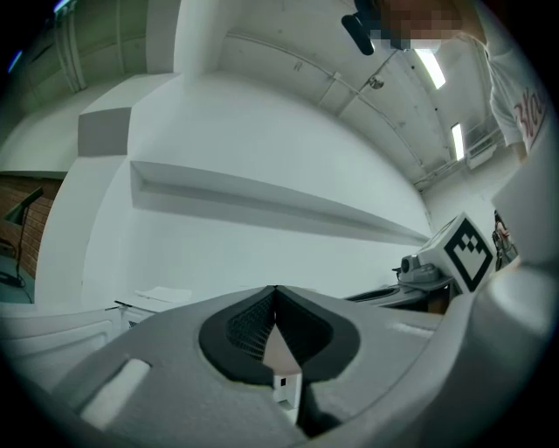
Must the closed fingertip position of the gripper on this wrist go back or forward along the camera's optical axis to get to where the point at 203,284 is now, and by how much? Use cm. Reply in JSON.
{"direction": "forward", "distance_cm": 36.5}

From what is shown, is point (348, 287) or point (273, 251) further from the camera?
point (348, 287)

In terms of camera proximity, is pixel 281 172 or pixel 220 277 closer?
pixel 220 277

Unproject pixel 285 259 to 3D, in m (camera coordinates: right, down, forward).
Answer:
(0.038, 0.198, 0.658)

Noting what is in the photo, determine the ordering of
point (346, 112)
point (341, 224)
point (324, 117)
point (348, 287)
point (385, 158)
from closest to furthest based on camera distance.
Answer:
1. point (348, 287)
2. point (341, 224)
3. point (324, 117)
4. point (346, 112)
5. point (385, 158)

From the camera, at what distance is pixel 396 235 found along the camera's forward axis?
130.0 cm

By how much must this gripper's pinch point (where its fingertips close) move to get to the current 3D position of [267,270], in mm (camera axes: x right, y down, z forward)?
(-56, 185, 493)

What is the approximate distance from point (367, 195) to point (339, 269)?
2.099 feet

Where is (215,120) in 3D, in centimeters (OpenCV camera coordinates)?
(-35.9, -57.9, 60.9)

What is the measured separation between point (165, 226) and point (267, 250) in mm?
495

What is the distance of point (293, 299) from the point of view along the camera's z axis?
8.1 cm

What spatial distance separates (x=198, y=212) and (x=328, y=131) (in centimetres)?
137.2

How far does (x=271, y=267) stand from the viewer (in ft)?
2.02

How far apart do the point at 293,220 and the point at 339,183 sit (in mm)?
416

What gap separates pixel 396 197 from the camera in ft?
4.32

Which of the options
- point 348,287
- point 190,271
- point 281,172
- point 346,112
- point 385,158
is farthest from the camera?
point 385,158

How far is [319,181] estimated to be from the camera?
0.73 metres

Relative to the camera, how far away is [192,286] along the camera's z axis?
1.491 feet

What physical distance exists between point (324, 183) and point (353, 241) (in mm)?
507

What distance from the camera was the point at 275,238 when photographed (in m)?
0.68

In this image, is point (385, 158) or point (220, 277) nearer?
point (220, 277)

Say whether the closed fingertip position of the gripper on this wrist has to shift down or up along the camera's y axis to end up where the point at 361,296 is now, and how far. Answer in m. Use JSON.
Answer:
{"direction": "down", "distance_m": 0.050}

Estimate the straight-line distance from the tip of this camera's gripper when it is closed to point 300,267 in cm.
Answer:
60.7

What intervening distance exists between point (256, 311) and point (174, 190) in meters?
0.72

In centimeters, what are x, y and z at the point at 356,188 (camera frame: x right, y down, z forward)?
(60.2, -24.5, 90.1)

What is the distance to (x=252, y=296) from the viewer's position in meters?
0.09

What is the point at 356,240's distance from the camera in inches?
36.70
